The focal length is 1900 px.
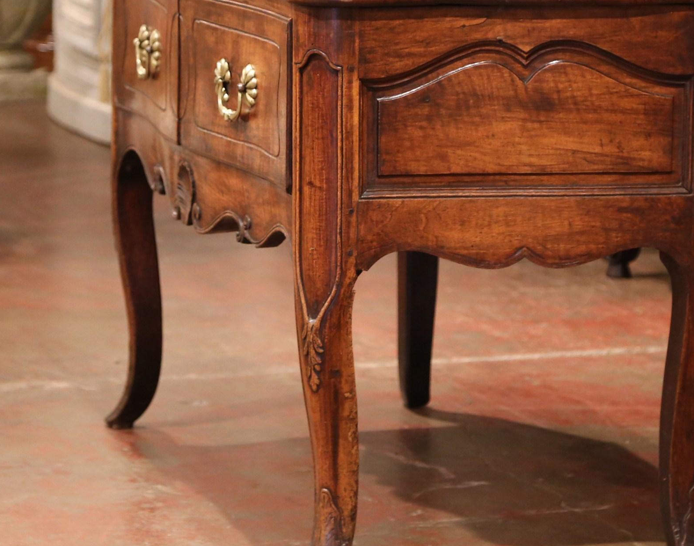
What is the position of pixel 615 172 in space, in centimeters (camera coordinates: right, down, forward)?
(36, -14, 256)

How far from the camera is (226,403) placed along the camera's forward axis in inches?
142

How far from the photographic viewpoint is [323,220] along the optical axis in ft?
8.23

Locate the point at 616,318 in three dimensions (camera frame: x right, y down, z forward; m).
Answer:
(0.61, 0.10, 4.29)

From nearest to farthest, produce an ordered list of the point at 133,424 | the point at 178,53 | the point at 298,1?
the point at 298,1, the point at 178,53, the point at 133,424

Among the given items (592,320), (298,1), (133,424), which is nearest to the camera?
(298,1)

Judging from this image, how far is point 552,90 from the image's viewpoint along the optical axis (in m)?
2.53

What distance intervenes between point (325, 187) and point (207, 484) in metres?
0.83

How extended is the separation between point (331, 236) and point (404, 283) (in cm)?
103

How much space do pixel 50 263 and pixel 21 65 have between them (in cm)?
301

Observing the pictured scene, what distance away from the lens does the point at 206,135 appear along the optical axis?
2827 millimetres

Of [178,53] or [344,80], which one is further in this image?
[178,53]

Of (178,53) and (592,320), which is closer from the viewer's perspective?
(178,53)

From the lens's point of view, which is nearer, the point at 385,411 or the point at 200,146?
the point at 200,146

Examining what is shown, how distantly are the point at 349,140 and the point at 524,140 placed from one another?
24 cm

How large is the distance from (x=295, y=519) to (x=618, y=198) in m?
0.79

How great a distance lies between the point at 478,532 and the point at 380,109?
780 millimetres

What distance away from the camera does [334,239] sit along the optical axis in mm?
2512

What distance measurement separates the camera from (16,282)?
4570 mm

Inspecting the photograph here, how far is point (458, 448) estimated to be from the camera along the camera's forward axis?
3.36 meters

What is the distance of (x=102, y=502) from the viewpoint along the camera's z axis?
306cm

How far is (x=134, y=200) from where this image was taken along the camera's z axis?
11.0 ft

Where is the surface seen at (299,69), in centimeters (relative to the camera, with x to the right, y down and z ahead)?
(-6, -27, 249)
